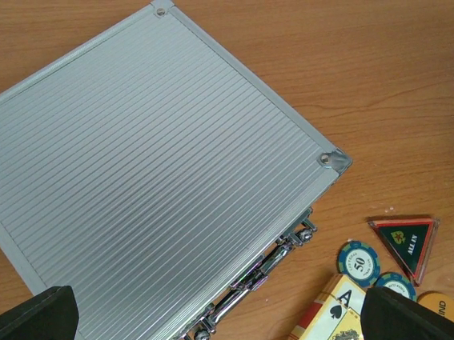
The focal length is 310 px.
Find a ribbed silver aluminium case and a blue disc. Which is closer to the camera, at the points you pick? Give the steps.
Ribbed silver aluminium case: at (135, 172), depth: about 20.1 cm
Blue disc: at (358, 259), depth: about 28.0 cm
Depths: 20.1 < 28.0
Answer: ribbed silver aluminium case
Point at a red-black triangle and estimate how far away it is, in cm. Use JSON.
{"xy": [407, 238], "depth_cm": 28.9}
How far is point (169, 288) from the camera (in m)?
0.180
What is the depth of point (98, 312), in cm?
17.4
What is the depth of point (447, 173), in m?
0.315
